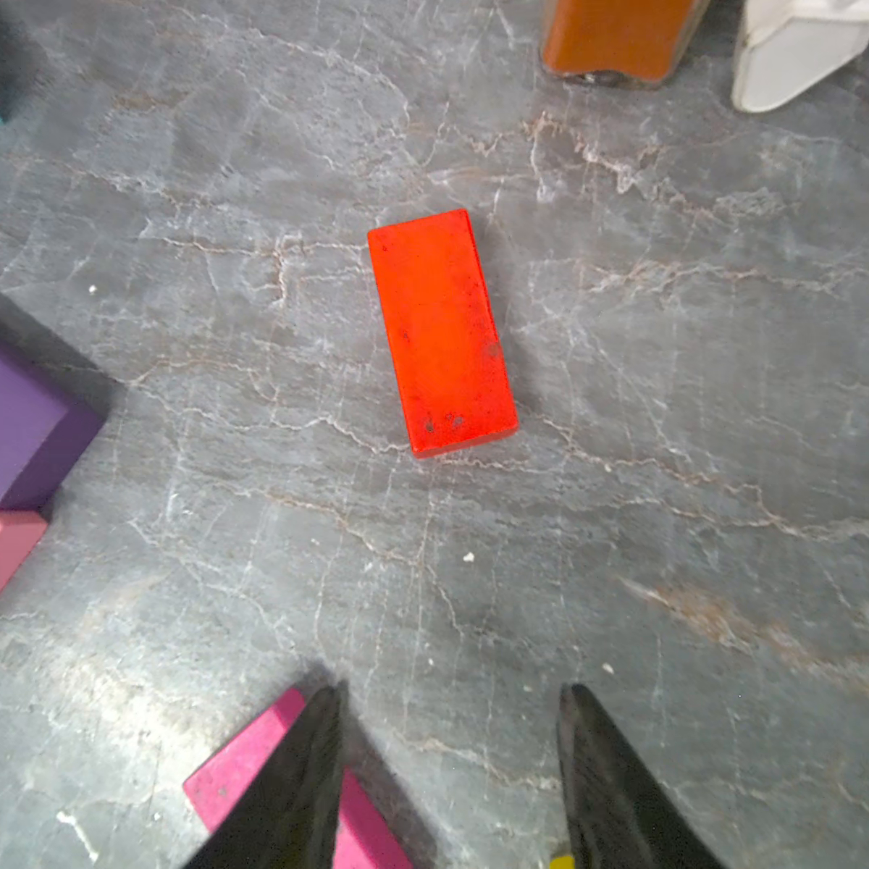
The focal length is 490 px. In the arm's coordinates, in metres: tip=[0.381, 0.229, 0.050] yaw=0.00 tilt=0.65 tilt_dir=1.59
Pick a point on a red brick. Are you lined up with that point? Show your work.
Red brick: at (440, 331)
Spot straight below the gripper: (456, 659)
Gap right in the picture ≈ -0.005 m
Gap up in the picture ≈ 0.082 m
Picture right, in the arm's axes = (cos(yaw), sin(yaw)) = (cos(0.00), sin(0.00)) = (1.000, 0.000)
Picture up, in the arm's axes = (-sin(yaw), cos(yaw)) = (0.000, 1.000)
Move = gap right × picture right + gap up × picture up = -0.005 × (1.000, 0.000) + 0.082 × (0.000, 1.000) = (-0.005, 0.082) m
New position = tip + move = (0.381, 0.229) + (-0.005, 0.082) = (0.376, 0.311) m
Distance to move = √((-0.005)² + 0.082²) = 0.082 m
Lined up (within 0.02 m)? 0.082 ≥ 0.02, so no
